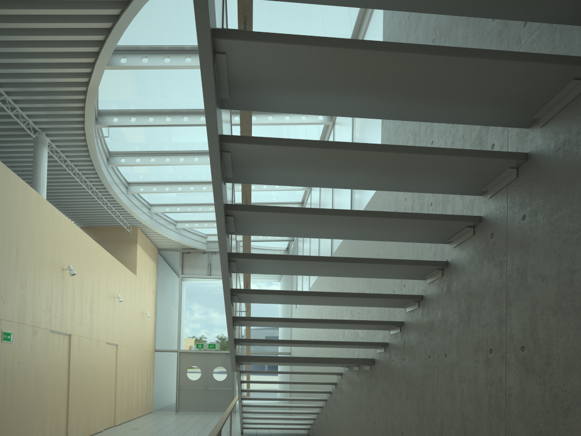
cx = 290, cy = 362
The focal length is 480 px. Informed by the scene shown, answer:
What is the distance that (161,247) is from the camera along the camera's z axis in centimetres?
1661

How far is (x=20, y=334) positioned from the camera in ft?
22.9

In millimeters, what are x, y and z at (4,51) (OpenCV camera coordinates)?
(-3474, -3780, 5862)

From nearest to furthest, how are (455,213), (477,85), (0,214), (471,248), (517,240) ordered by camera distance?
(477,85) < (517,240) < (471,248) < (455,213) < (0,214)

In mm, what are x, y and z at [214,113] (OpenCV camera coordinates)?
(-324, -1056, 2049)

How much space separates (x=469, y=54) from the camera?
73.6 inches

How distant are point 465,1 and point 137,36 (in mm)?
6169

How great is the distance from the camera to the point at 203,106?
27.3 feet

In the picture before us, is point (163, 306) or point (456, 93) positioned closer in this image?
point (456, 93)

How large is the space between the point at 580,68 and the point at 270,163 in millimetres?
1388

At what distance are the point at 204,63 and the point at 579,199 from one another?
1601mm

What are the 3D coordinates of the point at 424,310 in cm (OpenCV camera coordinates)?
(105, -40, 378)

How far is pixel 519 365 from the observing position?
2421 millimetres

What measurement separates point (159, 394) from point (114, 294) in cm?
577

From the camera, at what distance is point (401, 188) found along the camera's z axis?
9.12 feet

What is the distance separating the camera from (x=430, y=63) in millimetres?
1908

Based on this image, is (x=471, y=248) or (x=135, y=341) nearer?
(x=471, y=248)

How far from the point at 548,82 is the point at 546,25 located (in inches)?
19.5

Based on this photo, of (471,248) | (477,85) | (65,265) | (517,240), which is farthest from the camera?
(65,265)

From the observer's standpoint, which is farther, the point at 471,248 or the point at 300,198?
the point at 300,198

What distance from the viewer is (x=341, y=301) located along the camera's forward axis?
13.0 feet

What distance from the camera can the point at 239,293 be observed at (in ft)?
12.2

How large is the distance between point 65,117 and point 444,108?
7284 mm
